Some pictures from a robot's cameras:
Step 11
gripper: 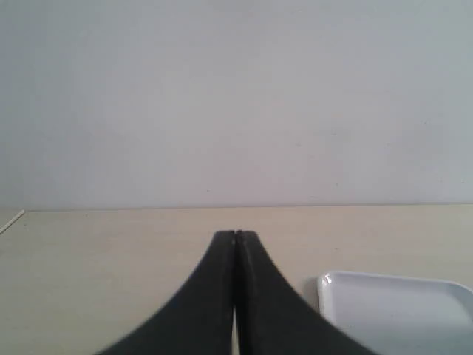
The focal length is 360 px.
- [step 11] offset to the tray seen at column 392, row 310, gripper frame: right 187 mm, down 249 mm and forward 248 mm
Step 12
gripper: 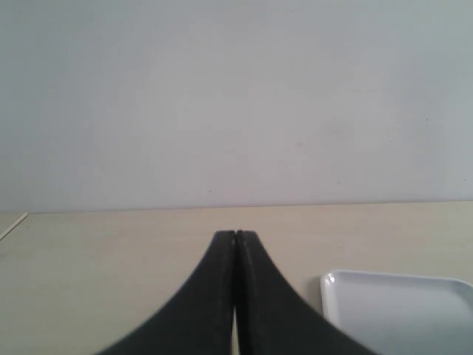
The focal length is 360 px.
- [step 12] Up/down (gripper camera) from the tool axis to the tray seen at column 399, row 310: down
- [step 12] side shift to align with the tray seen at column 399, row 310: right 192 mm
